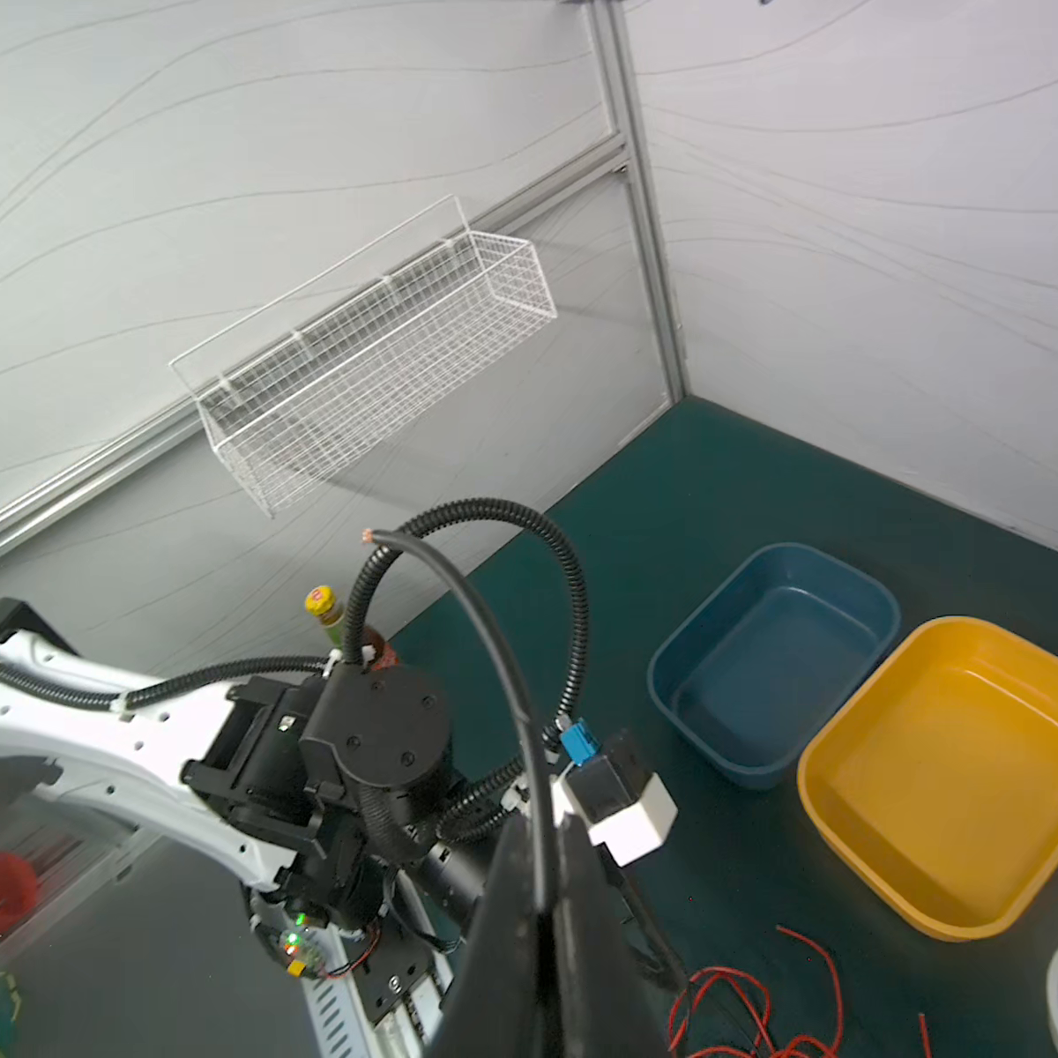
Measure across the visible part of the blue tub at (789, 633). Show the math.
Actual span ~ 24.4 cm
Edge pixels: (694, 744), (845, 563)
Span in the image = sqrt((845 - 694)**2 + (744 - 563)**2) = 236 px
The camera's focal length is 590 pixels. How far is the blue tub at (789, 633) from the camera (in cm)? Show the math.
Distance = focal length * actual span / span in the image = 590 * 24.4 / 236 = 61.0 cm
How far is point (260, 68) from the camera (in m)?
0.57
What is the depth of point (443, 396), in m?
0.81
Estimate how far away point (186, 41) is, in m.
0.54
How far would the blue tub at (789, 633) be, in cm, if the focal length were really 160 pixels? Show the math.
Distance = focal length * actual span / span in the image = 160 * 24.4 / 236 = 16.5 cm
